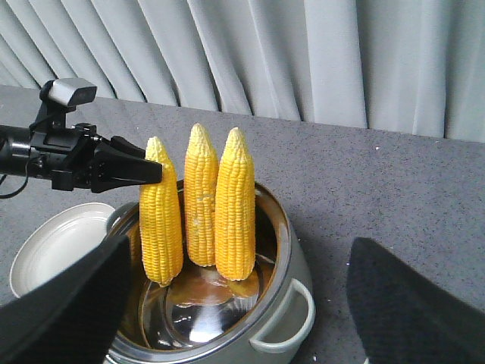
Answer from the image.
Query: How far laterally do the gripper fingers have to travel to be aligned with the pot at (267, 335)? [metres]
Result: The side-to-side move that centers the gripper on the pot at (267, 335) is 0.024 m right.
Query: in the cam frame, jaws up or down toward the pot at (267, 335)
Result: In my own camera frame, to point at the pot at (267, 335) I have to go down.
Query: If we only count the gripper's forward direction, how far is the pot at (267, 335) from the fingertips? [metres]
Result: The along-axis distance from the fingertips to the pot at (267, 335) works out to 0.162 m.
